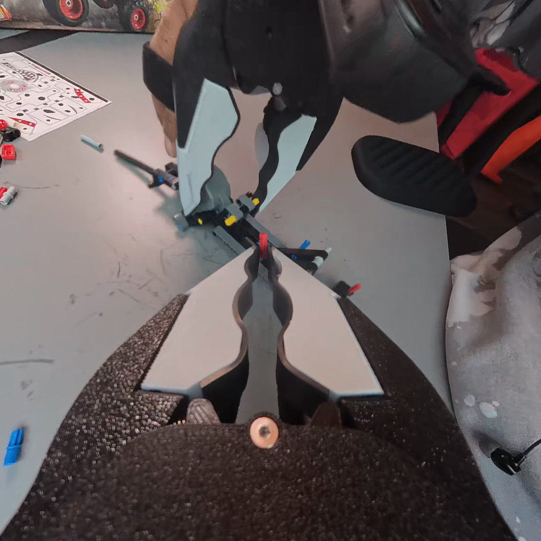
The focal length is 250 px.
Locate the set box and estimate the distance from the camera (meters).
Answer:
[66, 4], 0.324 meters

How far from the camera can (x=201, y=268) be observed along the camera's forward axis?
0.210 m

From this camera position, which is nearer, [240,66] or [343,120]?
[240,66]

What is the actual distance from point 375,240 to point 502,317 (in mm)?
128

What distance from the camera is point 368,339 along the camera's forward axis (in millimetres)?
79

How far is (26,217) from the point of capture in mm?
192

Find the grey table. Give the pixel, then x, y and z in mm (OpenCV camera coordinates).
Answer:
(75,267), at (-149, -2, 183)

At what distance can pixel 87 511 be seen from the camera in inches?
1.56

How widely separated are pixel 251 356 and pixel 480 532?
152 mm

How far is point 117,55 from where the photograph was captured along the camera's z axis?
346 millimetres

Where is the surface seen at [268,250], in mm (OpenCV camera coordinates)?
(-2, -11, 137)

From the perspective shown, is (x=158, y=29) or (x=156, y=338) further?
(x=158, y=29)

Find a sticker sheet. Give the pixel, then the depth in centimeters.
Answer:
(25, 90), 26.4 centimeters

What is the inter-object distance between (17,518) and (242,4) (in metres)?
0.173

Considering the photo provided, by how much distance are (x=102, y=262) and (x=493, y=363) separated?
0.317 meters

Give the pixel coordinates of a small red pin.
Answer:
(263, 244)

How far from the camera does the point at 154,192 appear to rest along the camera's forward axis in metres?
0.239

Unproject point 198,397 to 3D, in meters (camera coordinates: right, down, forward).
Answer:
(-0.019, 0.033, 0.062)

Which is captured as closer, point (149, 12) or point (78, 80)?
point (78, 80)

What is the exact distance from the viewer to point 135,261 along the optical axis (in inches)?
7.79

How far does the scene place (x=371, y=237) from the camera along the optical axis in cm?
28.6
